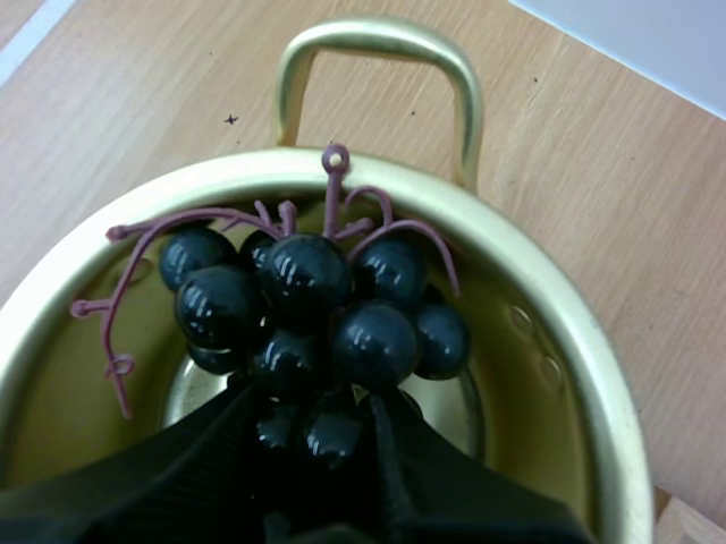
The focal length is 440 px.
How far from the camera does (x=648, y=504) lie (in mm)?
95

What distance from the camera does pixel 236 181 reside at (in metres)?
0.115

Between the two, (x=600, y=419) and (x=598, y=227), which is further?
(x=598, y=227)

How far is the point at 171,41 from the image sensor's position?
7.96 inches

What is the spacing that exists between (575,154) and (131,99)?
0.199m

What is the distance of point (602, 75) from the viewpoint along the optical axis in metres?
0.192

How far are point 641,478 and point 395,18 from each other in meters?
0.199

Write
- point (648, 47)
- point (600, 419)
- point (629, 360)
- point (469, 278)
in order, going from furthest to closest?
1. point (648, 47)
2. point (629, 360)
3. point (469, 278)
4. point (600, 419)

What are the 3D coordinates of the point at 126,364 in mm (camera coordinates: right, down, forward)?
(-79, 29, 143)

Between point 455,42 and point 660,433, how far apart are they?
184 millimetres

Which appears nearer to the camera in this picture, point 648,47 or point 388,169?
point 388,169

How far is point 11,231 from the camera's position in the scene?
18.9cm

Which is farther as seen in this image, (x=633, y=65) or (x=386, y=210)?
(x=633, y=65)

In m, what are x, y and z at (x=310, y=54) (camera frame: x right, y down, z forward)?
(-0.013, -0.052, 0.103)

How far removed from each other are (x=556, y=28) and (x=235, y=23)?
147mm

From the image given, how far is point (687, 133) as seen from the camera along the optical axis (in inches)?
7.33

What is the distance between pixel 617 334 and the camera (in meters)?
0.173

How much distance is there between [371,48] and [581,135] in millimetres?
127

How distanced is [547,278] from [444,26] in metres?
0.148

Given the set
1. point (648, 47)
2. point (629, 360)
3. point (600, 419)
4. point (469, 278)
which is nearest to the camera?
point (600, 419)

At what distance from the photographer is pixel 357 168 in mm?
114

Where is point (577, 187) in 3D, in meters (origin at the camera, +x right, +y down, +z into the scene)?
(0.089, -0.037, 0.184)

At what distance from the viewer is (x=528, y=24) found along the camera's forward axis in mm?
197
